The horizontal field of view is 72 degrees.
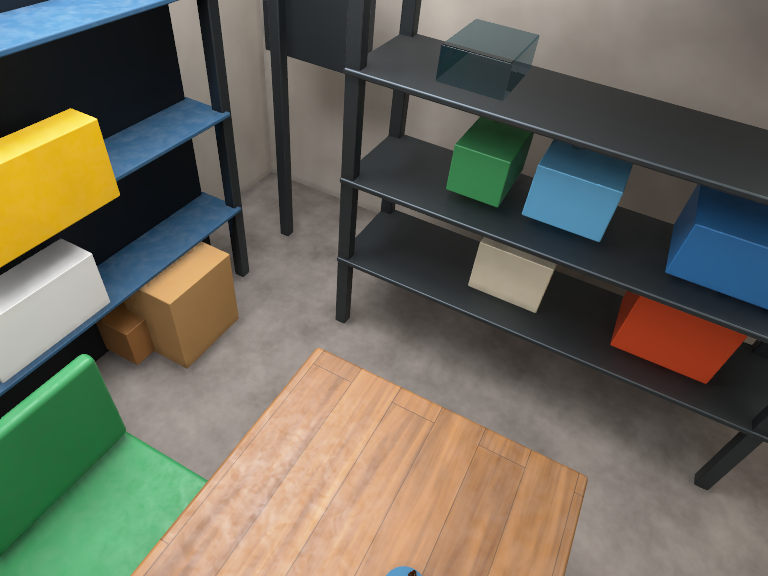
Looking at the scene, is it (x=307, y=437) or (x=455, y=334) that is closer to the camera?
(x=307, y=437)

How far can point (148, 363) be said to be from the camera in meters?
2.488

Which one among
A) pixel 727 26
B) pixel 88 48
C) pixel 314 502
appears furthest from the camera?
pixel 727 26

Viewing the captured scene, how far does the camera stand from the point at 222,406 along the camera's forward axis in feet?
7.744

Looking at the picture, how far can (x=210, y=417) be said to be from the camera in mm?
2316

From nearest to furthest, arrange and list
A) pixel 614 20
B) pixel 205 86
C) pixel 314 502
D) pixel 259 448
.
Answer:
pixel 314 502 → pixel 259 448 → pixel 614 20 → pixel 205 86

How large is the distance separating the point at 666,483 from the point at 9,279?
2.680 m

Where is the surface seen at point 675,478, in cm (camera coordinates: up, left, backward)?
(-82.7, -126.6, -230.8)

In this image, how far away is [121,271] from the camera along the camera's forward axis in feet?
7.366

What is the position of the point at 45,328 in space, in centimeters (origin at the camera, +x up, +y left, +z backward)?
(-14.3, 119.6, -187.9)

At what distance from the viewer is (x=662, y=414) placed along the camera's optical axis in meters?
2.545

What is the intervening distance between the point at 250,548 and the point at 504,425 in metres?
1.439

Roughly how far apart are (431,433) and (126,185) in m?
1.637

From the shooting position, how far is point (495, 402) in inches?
98.71

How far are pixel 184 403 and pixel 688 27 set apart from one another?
2628mm

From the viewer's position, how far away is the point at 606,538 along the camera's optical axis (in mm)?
2093

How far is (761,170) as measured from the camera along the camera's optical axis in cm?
159.6

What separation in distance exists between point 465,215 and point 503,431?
101.2cm

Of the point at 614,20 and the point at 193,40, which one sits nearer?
the point at 614,20

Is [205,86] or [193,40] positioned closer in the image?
[193,40]

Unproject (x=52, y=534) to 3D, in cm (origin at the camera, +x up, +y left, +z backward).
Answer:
(-69.0, 92.8, -148.8)

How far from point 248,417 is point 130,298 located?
28.72 inches

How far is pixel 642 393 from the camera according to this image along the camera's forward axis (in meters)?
2.624
